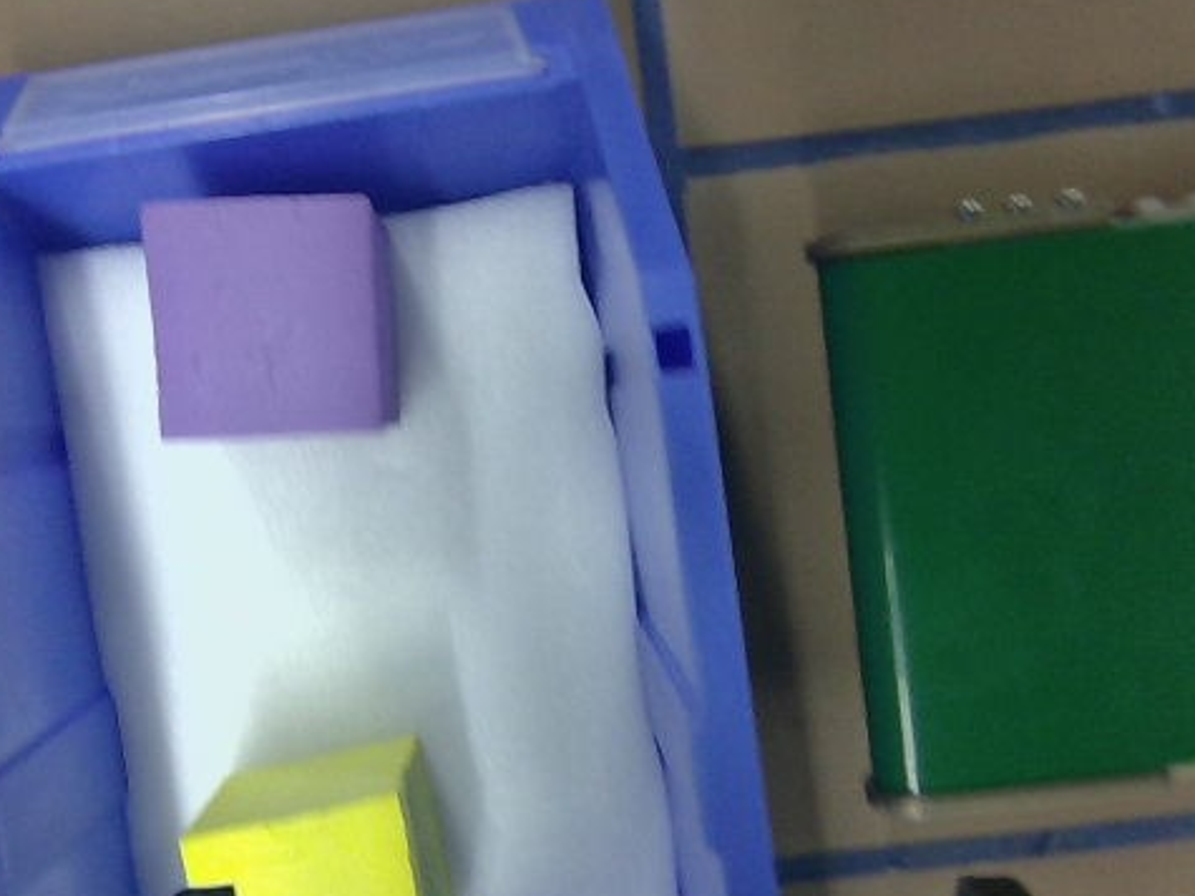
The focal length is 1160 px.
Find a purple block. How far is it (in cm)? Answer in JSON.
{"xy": [267, 318], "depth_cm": 30.9}
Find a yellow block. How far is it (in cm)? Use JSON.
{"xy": [320, 892], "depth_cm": 31.1}
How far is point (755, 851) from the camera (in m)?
0.262
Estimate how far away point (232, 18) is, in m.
0.390
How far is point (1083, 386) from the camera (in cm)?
31.9
